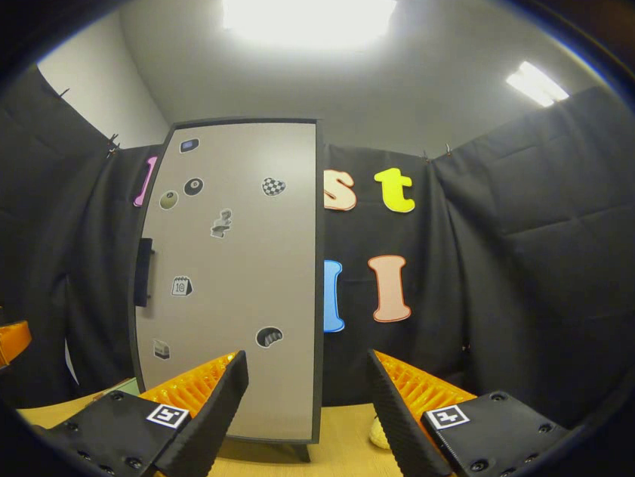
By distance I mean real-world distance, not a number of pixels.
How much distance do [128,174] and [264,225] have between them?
1.102 metres

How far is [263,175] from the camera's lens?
0.465 m

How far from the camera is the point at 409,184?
1133mm

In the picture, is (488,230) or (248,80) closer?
(488,230)

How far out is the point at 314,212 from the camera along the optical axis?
0.447 metres

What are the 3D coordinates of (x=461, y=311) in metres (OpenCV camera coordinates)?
(0.590, 0.323, 0.814)

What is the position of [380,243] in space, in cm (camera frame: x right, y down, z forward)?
(27.7, 2.0, 104.0)

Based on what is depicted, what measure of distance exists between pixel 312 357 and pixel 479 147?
3.620 feet

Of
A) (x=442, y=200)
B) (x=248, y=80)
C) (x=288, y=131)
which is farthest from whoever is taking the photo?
(x=248, y=80)

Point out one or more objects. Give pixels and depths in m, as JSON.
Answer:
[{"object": "handle", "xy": [144, 272], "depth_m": 0.357}]

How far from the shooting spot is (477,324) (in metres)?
0.702

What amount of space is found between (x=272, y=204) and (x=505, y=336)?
2.891 feet

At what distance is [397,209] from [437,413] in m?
1.105

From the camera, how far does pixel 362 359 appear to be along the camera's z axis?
92.1 centimetres

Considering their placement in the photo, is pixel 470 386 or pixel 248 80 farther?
pixel 248 80

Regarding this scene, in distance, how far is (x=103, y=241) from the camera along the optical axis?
79.9 centimetres

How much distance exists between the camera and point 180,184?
44.7 centimetres

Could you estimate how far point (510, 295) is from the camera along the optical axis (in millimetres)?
628
